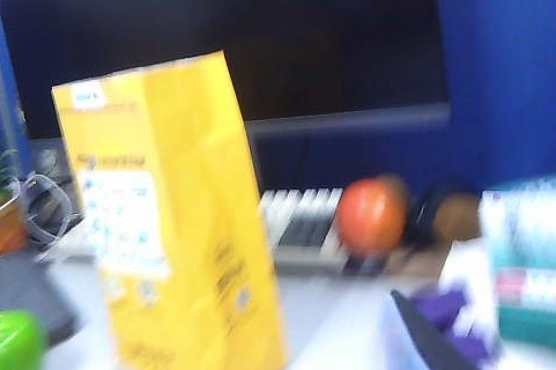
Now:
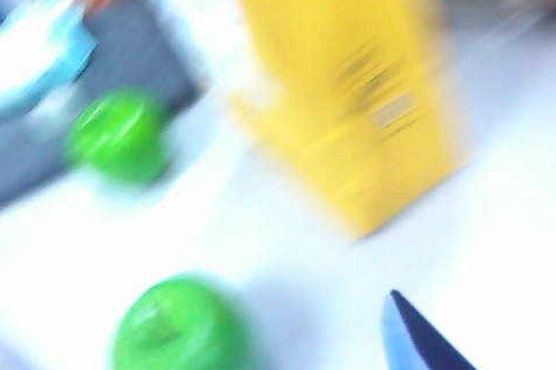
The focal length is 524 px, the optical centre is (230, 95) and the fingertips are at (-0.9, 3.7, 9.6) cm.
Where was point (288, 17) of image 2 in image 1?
[187, 206]
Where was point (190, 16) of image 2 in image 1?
[108, 223]
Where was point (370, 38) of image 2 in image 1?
[232, 234]
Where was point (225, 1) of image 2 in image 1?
[146, 197]
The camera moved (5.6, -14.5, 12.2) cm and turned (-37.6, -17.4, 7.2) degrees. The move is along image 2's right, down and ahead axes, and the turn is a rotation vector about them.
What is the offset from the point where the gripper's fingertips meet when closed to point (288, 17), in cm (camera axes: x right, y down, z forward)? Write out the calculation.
Match in image 1: (187, 206)
Lens distortion: small
Corrected for the turn = (187, 206) rotated by (37.6, 17.4, -7.2) degrees = (349, -167)
Parallax in y = -167 - 17 = -184 px
Pixels from centre = -167 - 95 = -262 px
Depth = (focal length × move down - pixels from centre × move ahead) / parallax = (524 × (-14.5) - (-262) × 12.2) / (-184) = (-7598 - (-3196.4)) / (-184) = -4401.6 / (-184) = 23.9 cm
Right of the camera = (x - centre x) × depth / focal length = (288 - 230) × 23.9 / 524 = 2.6 cm
Down from the camera = (y - centre y) × depth / focal length = (17 - 95) × 23.9 / 524 = -3.6 cm
From the fingertips = (right, down, depth) - fingertips = (2.6, -3.6, 23.9) - (-0.9, 3.7, 9.6) = (3.5, -7.3, 14.3) cm
Between the fingers? no
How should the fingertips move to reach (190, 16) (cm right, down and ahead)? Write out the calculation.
Match in image 1: (108, 223)
Lens distortion: small
Corrected for the turn = (108, 223) rotated by (37.6, 17.4, -7.2) degrees = (267, -133)
Parallax in y = -133 - 16 = -149 px
Pixels from centre = -133 - 95 = -228 px
Depth = (focal length × move down - pixels from centre × move ahead) / parallax = (524 × (-14.5) - (-228) × 12.2) / (-149) = (-7598 - (-2781.6)) / (-149) = -4816.4 / (-149) = 32.3 cm
Right of the camera = (x - centre x) × depth / focal length = (190 - 230) × 32.3 / 524 = -2.5 cm
Down from the camera = (y - centre y) × depth / focal length = (16 - 95) × 32.3 / 524 = -4.9 cm
From the fingertips = (right, down, depth) - fingertips = (-2.5, -4.9, 32.3) - (-0.9, 3.7, 9.6) = (-1.6, -8.6, 22.7) cm
Between the fingers? no
